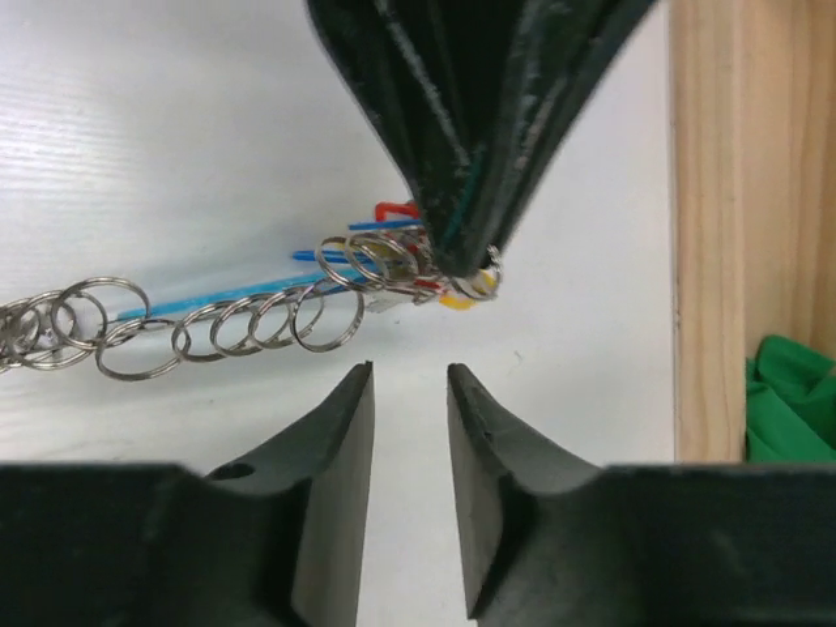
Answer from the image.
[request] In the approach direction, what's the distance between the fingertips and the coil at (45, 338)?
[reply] 0.043 metres
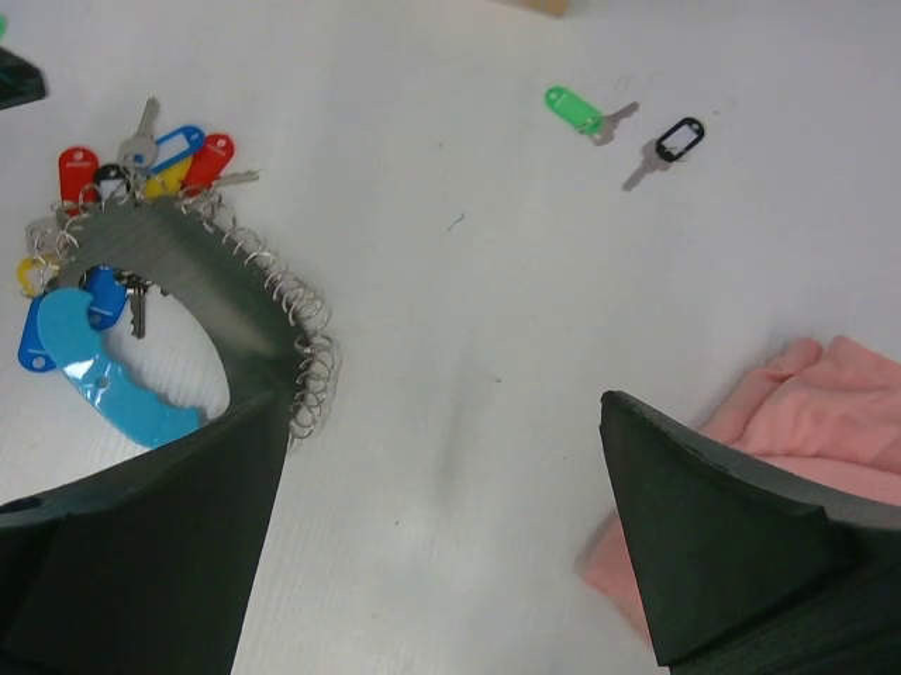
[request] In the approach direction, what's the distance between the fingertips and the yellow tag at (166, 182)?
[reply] 0.215 metres
